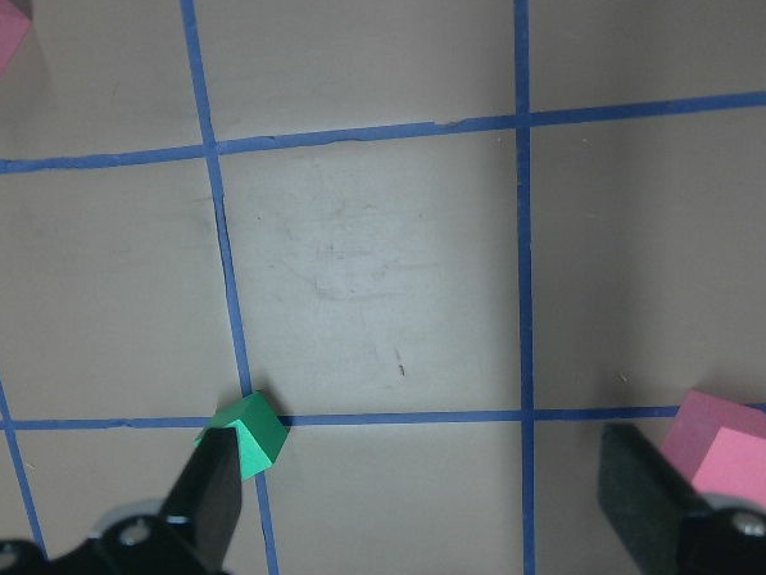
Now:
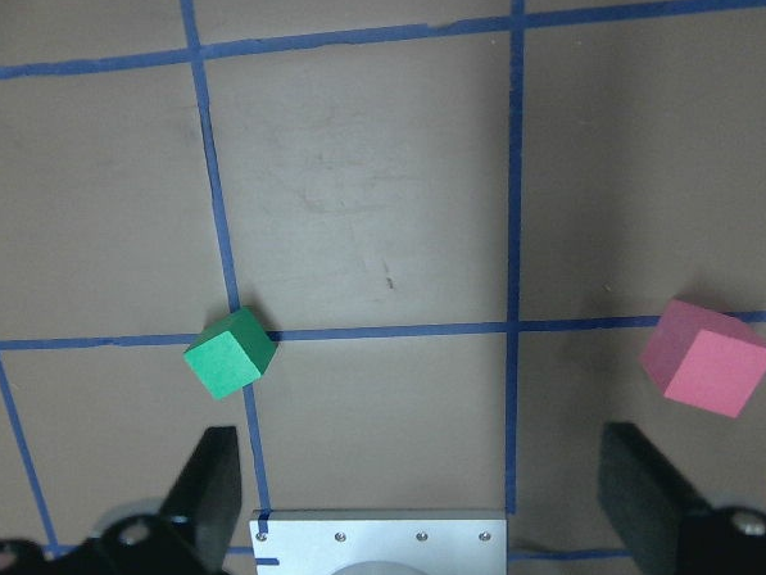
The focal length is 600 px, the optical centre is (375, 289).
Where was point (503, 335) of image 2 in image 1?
[518, 424]
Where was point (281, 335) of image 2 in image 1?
[292, 420]
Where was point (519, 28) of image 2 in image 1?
[524, 126]
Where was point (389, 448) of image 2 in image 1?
[401, 536]
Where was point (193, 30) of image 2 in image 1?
[208, 127]
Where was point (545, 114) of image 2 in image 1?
[555, 207]
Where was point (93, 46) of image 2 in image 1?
[113, 143]
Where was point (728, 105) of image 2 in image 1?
[740, 198]
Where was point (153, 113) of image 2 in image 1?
[169, 205]
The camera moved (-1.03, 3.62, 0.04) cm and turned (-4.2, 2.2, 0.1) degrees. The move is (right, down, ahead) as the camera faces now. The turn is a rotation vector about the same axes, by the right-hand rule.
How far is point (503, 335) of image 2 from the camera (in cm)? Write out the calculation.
Match in image 1: (518, 424)
Lens distortion: small
With the camera's turn undone = (518, 424) rotated by (4.2, -2.2, -0.1) degrees = (492, 377)
Shift in y = 377 - 335 = 42 px
Pixels from centre = 377 - 289 = 88 px
Depth = (focal length * move down - pixels from centre * move ahead) / shift = (600 * 3.62 - 88 * 0.04) / 42 = (2172 - 3.52) / 42 = 2168.48 / 42 = 51.6 cm
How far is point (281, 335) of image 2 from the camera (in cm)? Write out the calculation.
Match in image 1: (292, 420)
Lens distortion: small
With the camera's turn undone = (292, 420) rotated by (4.2, -2.2, -0.1) degrees = (270, 375)
Shift in y = 375 - 335 = 40 px
Pixels from centre = 375 - 289 = 86 px
Depth = (focal length * move down - pixels from centre * move ahead) / shift = (600 * 3.62 - 86 * 0.04) / 40 = (2172 - 3.44) / 40 = 2168.56 / 40 = 54.2 cm
